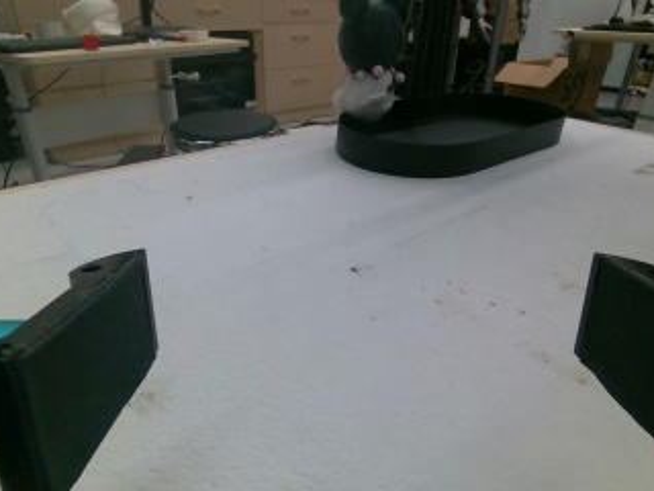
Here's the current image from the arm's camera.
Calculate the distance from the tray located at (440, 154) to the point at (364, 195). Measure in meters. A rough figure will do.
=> About 0.08 m.
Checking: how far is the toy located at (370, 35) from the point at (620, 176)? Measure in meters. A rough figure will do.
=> Best guess: 0.26 m.
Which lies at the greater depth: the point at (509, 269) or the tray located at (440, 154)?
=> It's the tray located at (440, 154).
